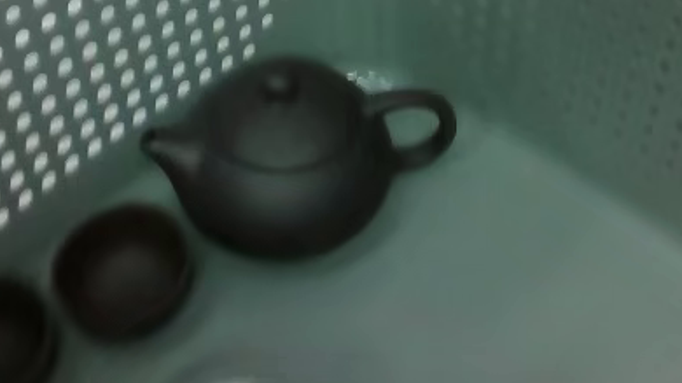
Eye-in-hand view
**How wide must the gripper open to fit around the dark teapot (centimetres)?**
8.9

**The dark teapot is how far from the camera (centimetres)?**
39.1

